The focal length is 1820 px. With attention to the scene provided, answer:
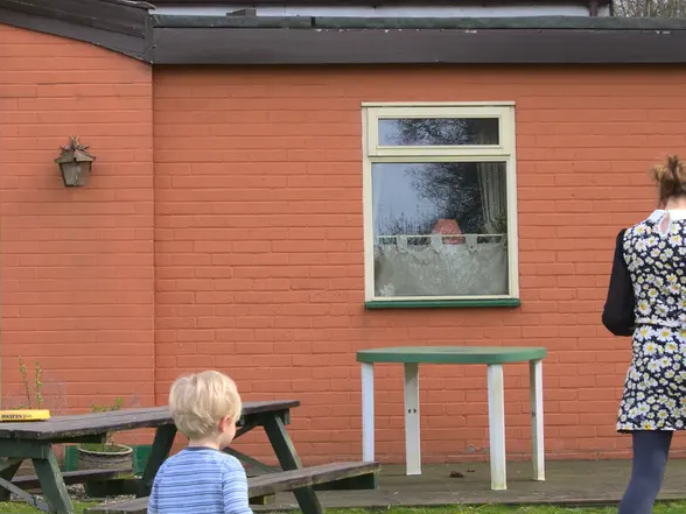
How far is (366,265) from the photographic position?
12.2 metres

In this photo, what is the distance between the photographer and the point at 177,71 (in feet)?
39.7

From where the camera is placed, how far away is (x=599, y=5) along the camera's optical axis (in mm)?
14617

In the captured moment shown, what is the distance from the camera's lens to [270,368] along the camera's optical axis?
12140mm

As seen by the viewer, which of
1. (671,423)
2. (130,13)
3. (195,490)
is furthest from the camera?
(130,13)

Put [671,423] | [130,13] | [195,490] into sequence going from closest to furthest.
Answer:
1. [195,490]
2. [671,423]
3. [130,13]

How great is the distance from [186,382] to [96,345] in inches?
253

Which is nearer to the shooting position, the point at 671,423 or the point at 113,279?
the point at 671,423

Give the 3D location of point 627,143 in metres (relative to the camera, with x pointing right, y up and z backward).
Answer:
(1.92, 0.77, -12.29)

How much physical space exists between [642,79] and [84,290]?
13.1 feet

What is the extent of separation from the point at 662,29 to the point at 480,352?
269 centimetres

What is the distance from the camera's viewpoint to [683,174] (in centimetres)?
688

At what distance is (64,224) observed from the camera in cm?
1186

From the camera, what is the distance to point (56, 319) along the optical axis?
465 inches

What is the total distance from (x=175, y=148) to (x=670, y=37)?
3.39 metres

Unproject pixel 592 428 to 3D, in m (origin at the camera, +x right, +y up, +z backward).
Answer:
(1.68, -1.15, -12.25)

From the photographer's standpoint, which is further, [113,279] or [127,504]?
[113,279]

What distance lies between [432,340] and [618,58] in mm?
2270

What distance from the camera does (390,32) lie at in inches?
473

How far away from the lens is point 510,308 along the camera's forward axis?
40.2 feet

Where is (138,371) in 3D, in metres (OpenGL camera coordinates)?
(-1.33, -0.74, -11.87)

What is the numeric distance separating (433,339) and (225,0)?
3829mm

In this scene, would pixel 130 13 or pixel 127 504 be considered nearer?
pixel 127 504
